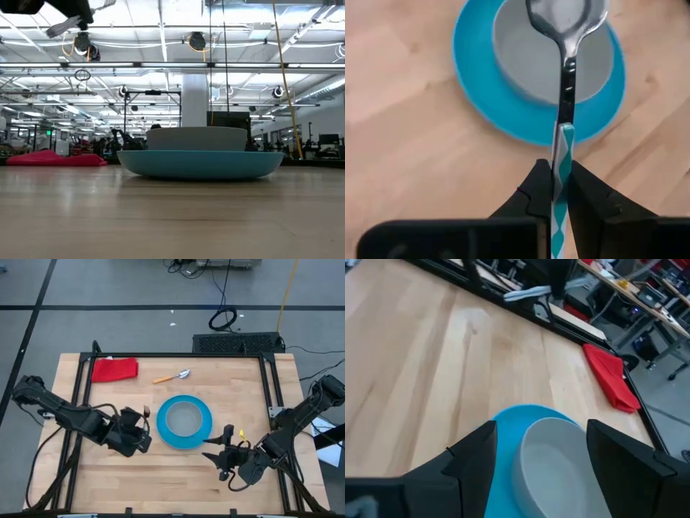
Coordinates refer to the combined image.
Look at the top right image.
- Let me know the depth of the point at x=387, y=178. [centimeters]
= 27.0
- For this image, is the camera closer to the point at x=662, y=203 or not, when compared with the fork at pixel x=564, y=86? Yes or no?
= No
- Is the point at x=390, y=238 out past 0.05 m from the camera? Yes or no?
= No
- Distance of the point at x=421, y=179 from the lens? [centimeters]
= 27.9
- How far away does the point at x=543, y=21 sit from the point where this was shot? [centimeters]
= 9.5
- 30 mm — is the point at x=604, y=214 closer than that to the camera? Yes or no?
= No
